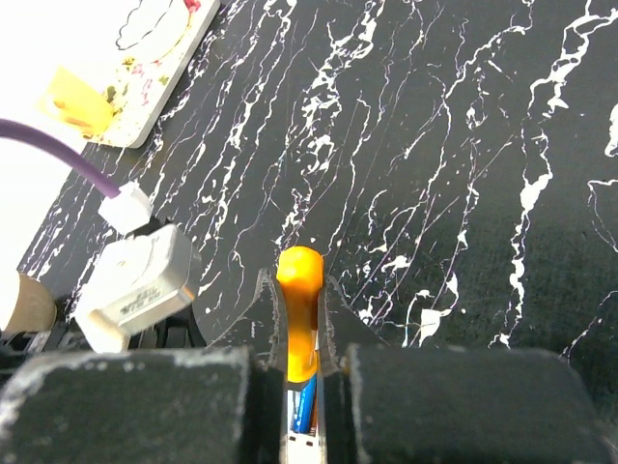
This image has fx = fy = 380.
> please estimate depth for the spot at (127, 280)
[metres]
Roughly 0.159 m.
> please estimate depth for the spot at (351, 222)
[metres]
Roughly 0.313 m.
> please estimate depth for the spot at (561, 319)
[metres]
Roughly 0.214 m.
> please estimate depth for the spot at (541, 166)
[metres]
Roughly 0.251 m.
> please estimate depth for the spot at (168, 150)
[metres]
Roughly 0.515 m.
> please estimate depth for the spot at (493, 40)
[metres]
Roughly 0.308 m.
